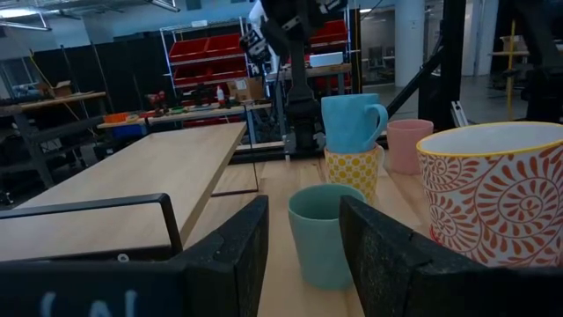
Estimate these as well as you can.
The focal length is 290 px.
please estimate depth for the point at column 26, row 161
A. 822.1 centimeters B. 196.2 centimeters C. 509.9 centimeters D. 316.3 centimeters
D
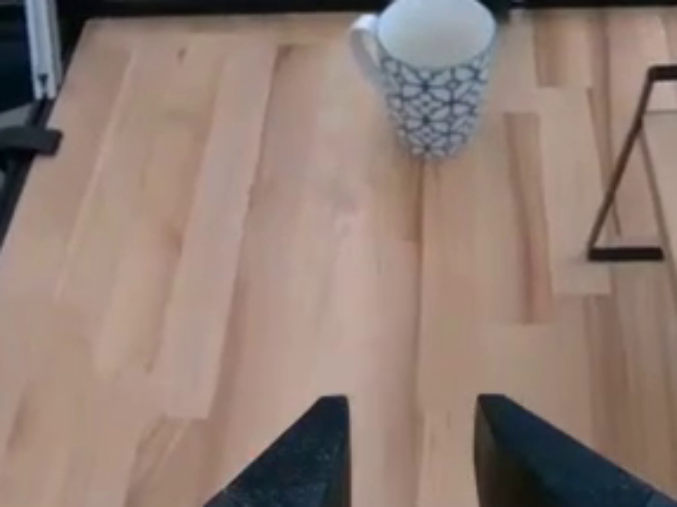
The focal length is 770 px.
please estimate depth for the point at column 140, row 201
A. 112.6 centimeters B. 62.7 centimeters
B
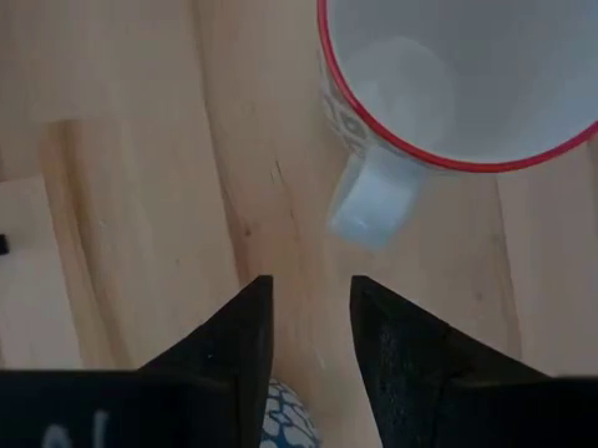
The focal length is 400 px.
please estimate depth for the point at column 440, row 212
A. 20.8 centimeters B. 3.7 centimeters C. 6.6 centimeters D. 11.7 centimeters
A
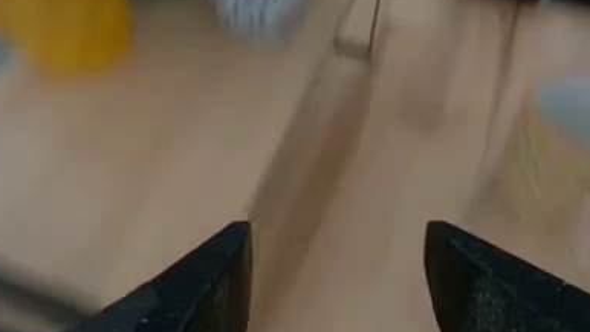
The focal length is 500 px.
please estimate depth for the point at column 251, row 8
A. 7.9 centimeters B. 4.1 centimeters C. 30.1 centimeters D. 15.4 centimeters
C
